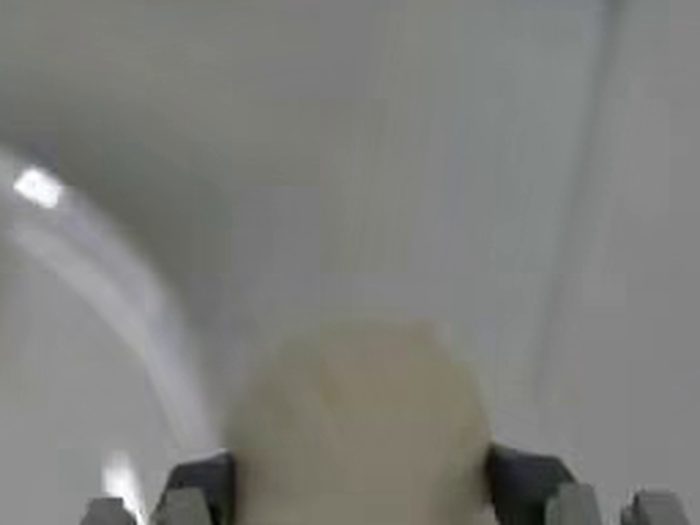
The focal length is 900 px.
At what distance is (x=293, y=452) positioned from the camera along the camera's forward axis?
0.23 metres

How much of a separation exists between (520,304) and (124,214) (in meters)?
0.23

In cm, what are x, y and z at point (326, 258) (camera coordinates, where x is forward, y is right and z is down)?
(46.3, -1.2, -0.2)

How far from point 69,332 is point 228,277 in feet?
0.27

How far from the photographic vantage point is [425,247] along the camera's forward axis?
0.49 m

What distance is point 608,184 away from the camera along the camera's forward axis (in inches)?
21.45

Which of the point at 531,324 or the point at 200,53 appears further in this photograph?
the point at 531,324

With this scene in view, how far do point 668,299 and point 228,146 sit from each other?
295 millimetres

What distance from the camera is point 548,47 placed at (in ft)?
1.74

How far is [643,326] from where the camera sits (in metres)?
0.55

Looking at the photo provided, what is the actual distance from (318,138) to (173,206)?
0.09 metres

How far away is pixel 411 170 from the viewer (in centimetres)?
48.7

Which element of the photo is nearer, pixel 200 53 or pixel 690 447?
pixel 200 53

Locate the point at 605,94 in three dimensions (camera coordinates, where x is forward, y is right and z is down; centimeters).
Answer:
(54.9, 15.4, -10.1)

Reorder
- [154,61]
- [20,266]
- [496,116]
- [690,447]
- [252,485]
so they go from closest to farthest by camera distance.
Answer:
[252,485]
[20,266]
[154,61]
[496,116]
[690,447]

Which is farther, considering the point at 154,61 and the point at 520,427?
the point at 520,427

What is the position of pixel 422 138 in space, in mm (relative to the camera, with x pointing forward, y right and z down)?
(491, 39, -67)

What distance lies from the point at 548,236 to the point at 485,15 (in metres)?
0.13

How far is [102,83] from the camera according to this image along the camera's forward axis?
41.1cm

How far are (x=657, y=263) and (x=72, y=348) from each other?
353 millimetres

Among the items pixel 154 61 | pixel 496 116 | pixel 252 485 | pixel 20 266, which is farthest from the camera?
pixel 496 116

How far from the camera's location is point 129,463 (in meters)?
0.40

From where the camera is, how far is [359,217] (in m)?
0.47
